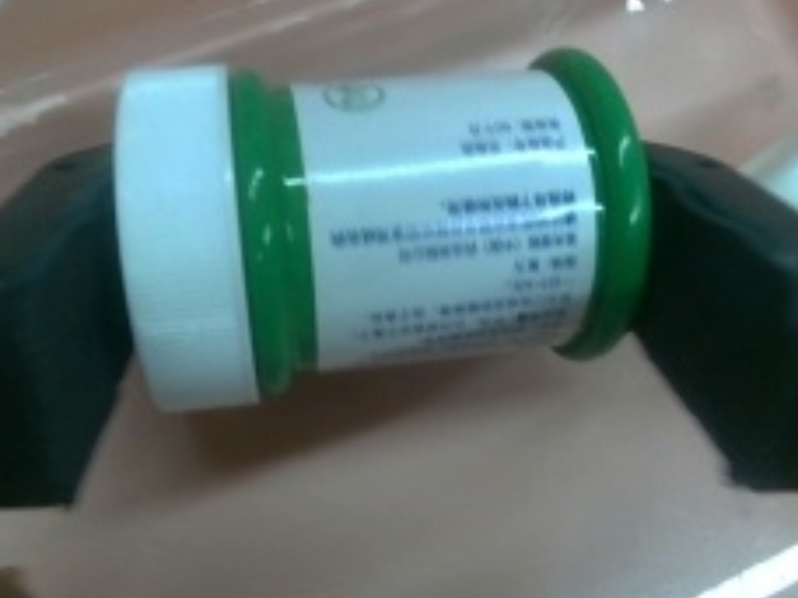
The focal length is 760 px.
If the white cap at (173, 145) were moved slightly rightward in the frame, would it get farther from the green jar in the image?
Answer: no
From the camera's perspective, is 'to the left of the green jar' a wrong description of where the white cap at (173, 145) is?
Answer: no
